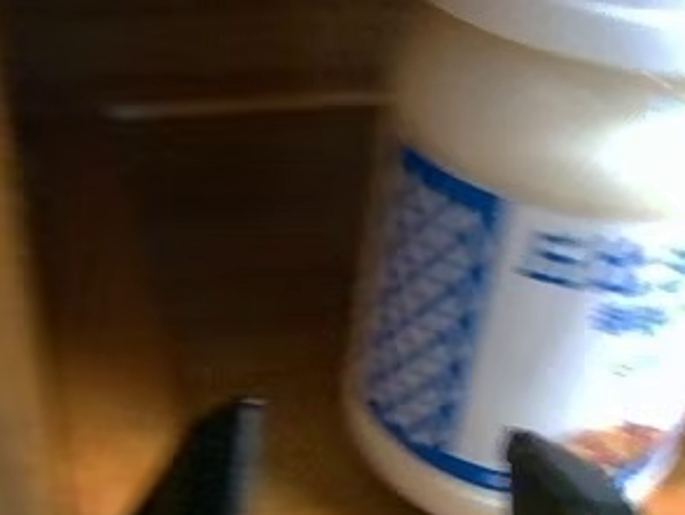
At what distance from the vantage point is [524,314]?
4.71 inches

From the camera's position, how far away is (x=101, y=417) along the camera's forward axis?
0.164 metres

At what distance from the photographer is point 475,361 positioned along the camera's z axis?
12.8cm

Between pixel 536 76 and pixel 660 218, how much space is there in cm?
2.2

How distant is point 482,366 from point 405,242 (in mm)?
20

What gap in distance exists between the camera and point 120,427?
0.534 ft

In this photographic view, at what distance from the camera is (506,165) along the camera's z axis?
0.110 meters

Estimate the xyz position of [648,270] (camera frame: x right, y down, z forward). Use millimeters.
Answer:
(37, 2, 112)

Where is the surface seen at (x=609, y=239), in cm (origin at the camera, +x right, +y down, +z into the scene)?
(3.1, -0.2, 11.0)

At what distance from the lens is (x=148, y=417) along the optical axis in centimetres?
16.5

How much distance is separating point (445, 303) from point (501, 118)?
2.9 cm

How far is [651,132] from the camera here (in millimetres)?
104

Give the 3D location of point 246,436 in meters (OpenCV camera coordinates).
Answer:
(-0.010, 0.019, 0.095)

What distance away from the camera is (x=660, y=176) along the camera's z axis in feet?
0.347

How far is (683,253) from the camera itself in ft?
0.367
